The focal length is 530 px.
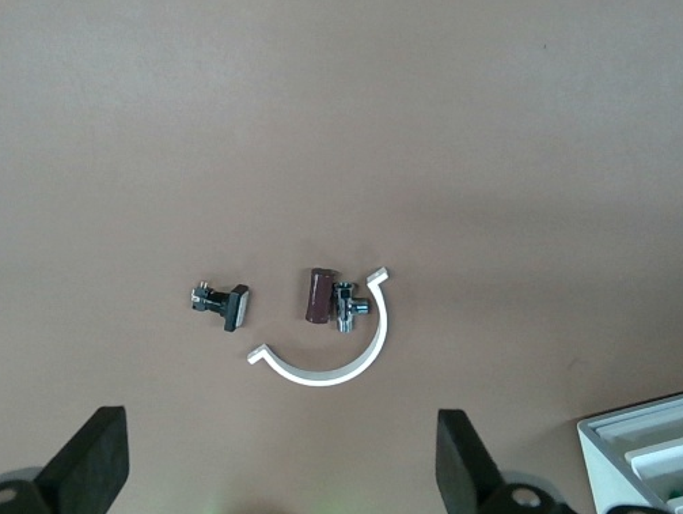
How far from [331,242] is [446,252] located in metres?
0.14

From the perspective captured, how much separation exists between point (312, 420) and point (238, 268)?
0.725 feet

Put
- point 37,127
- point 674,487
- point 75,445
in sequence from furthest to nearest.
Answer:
point 674,487
point 37,127
point 75,445

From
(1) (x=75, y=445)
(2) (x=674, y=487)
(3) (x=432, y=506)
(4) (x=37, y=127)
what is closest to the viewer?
(1) (x=75, y=445)

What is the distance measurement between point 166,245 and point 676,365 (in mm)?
651

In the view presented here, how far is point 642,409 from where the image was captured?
682 mm

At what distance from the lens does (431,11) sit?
56.6cm

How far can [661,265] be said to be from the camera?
64.9 cm

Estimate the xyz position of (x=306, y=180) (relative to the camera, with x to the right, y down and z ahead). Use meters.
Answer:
(-0.041, -0.089, 0.606)

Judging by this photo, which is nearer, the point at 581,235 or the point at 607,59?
the point at 607,59

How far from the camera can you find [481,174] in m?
0.61

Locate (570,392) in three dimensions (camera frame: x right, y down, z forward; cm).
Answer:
(29.1, 17.1, 68.6)

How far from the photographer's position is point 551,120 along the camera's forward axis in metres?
0.60

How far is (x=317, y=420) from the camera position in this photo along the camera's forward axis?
2.236 ft

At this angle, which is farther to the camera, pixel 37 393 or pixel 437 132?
pixel 37 393

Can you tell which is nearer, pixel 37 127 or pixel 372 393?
pixel 37 127

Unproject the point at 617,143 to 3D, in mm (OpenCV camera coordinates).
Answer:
(314, -130, 610)

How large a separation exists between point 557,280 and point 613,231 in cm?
8.5

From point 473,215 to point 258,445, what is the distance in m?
0.40

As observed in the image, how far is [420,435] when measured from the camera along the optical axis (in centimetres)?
69.3

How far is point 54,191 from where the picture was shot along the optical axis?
1.957 feet

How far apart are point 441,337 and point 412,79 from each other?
0.31m

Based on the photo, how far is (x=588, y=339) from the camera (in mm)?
669
